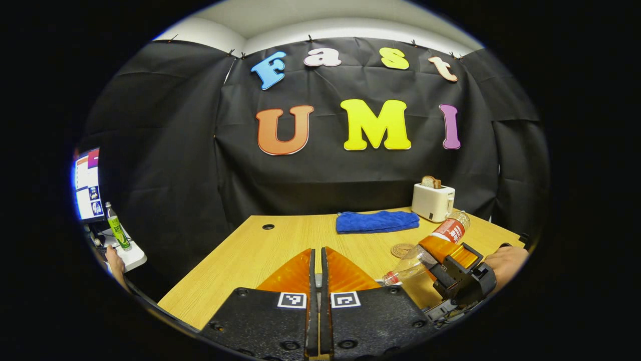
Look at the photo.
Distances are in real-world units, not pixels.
What's the straight distance from point <362, 167> over to point <196, 223>?
87.5 cm
What's the straight distance from point <316, 110> over to point <237, 124>?
43.5 cm
What's the straight distance from point <271, 121> over to point <346, 127>?
38.3 cm
Range to point <271, 121>?
75.0 cm
Looking at this photo, what's the depth of point <362, 167>?
72.5 cm
Tell me the distance between the camera and point <231, 156>.
74.3 cm
